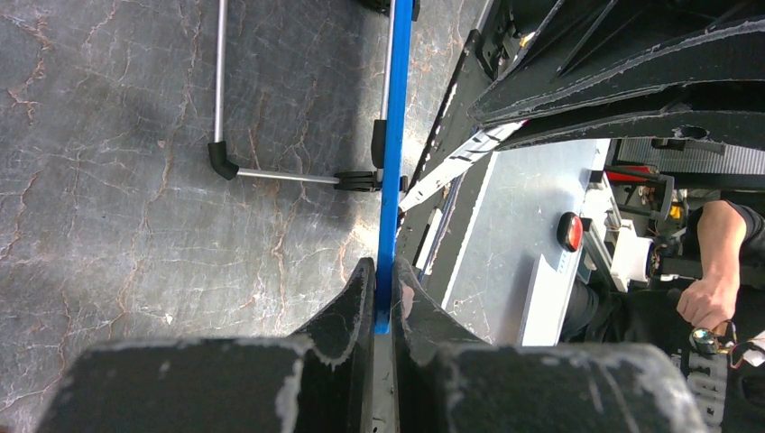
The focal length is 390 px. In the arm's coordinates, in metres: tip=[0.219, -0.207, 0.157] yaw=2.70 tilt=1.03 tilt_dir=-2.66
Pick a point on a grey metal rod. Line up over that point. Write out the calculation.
Grey metal rod: at (218, 135)
Going straight down, the gripper lands at: (219, 226)
Error right in the picture ≈ 0.001 m
Error up in the picture ≈ 0.058 m
Picture right, in the arm's axes = (cos(yaw), sin(yaw)) = (cos(2.70), sin(2.70)) = (-0.904, 0.427)
Picture up, in the arm's axes = (-sin(yaw), cos(yaw)) = (-0.427, -0.904)
Move = error right × picture right + error up × picture up = 0.001 × (-0.904, 0.427) + 0.058 × (-0.427, -0.904) = (-0.026, -0.052) m
New position = tip + move = (0.219, -0.207) + (-0.026, -0.052) = (0.193, -0.259) m
Distance to move = √((-0.026)² + (-0.052)²) = 0.058 m
Lined up already (within 0.02 m)? 0.058 ≥ 0.02, so no
